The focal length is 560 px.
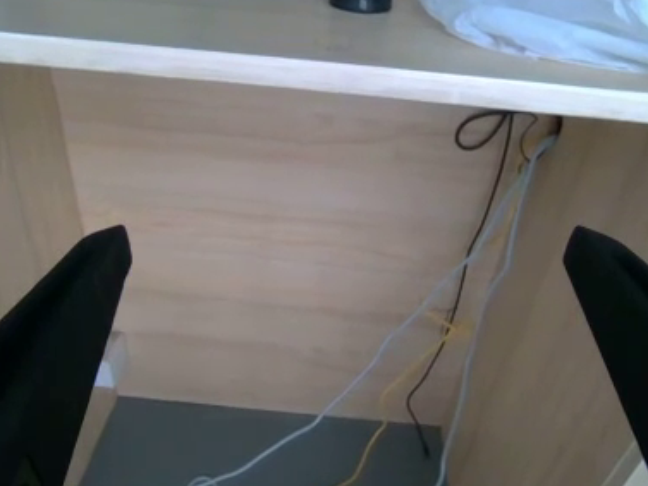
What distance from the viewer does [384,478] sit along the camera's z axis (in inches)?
43.80

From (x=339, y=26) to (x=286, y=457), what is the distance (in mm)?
940

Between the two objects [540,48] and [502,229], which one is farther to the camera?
[502,229]

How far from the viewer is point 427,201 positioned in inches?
36.40

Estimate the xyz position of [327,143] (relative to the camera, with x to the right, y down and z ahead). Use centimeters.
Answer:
(0.3, -15.2, 87.6)

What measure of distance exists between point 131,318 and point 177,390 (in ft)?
0.729

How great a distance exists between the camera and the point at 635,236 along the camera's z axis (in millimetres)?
587

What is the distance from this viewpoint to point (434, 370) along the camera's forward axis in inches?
44.85

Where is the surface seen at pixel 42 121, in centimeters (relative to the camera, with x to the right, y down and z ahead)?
(-41.5, -17.8, 81.4)

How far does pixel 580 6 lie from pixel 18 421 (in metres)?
0.372

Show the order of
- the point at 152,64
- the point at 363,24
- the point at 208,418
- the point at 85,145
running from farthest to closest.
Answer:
the point at 208,418, the point at 85,145, the point at 363,24, the point at 152,64

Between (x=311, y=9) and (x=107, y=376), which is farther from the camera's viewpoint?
(x=107, y=376)

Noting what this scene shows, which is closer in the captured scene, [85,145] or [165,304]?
[85,145]

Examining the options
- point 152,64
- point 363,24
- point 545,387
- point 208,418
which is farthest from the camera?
point 208,418

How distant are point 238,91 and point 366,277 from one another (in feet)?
1.295

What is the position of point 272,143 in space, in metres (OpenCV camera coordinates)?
(-0.083, -0.153, 0.880)

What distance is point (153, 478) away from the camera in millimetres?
1084

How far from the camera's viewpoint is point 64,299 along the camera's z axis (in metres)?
0.098

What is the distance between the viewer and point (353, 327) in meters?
1.086

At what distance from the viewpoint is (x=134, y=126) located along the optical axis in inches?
34.36

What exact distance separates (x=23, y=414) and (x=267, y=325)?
103.0 centimetres

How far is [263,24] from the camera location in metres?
0.400

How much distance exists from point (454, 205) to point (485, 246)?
88 mm
